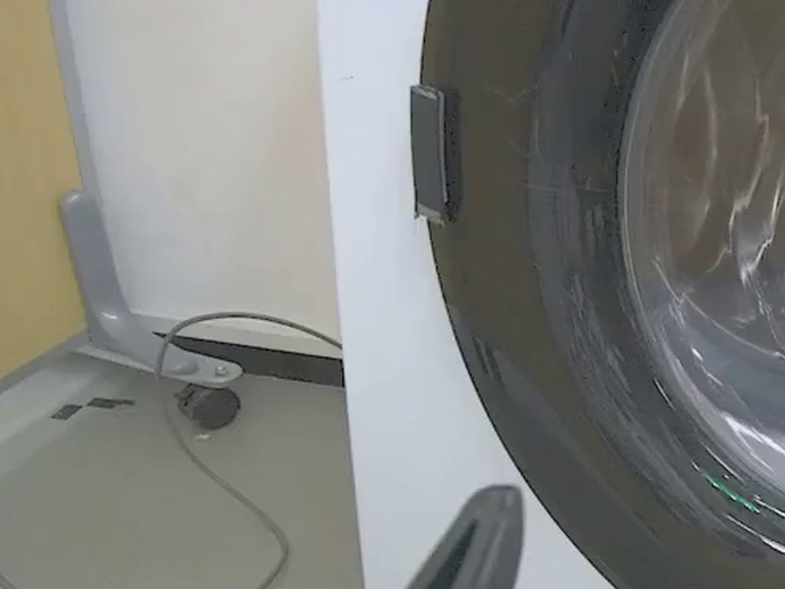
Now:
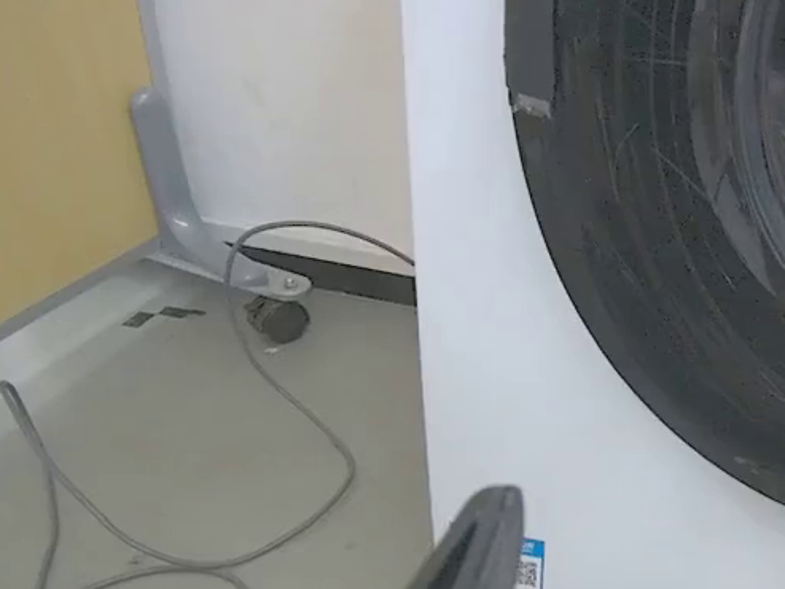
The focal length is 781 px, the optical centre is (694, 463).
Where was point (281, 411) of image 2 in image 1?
[213, 497]
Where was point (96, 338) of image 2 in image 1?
[23, 432]
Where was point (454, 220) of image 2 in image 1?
[379, 316]
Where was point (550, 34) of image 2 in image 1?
[458, 160]
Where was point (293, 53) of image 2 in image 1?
[223, 154]
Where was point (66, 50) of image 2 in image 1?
out of view
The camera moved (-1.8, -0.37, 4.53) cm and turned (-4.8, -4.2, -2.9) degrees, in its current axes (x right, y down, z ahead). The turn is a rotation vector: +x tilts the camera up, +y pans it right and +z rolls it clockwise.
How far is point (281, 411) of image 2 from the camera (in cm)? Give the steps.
In image 1: (213, 497)
Lens distortion: small
Without the rotation = (213, 497) rotated by (4.8, 4.2, 2.9) degrees = (289, 409)
Parallax in x = 289 - 281 = 8 px, too small to triangulate
Depth by eye ~ 83.4 cm
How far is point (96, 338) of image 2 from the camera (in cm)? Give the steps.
In image 1: (23, 432)
Lens distortion: too large to triangulate
Depth by eye ~ 88.6 cm
